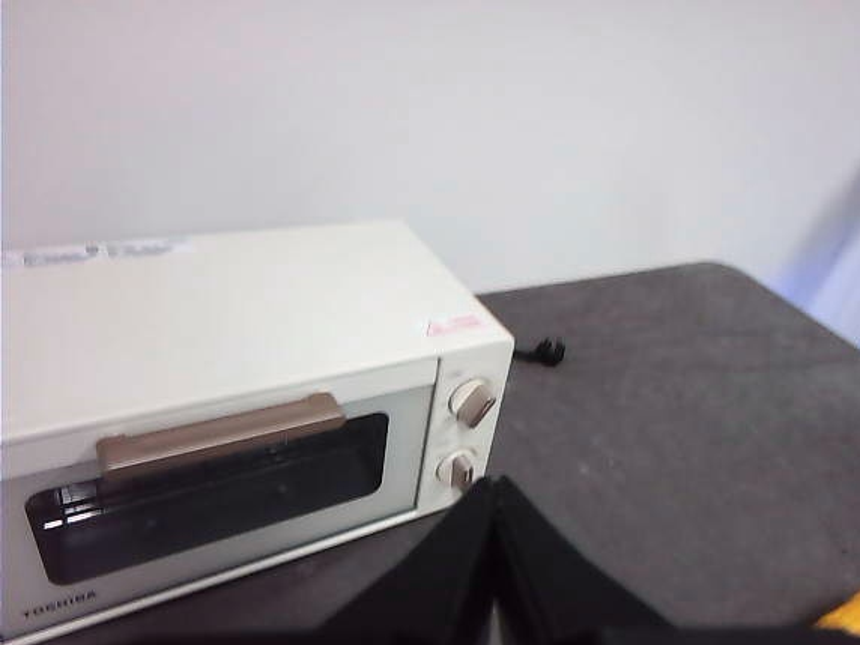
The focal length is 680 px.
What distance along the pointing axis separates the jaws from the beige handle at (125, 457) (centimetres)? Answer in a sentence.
Along where the gripper points, the separation between its tips and the beige handle at (125, 457) is 22.2 centimetres.
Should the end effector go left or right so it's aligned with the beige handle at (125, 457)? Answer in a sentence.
Relative to the end effector, the beige handle at (125, 457) falls on the left.
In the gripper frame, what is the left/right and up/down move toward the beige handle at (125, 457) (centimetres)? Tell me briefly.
You'd move 19.8 centimetres to the left and 10.6 centimetres down.
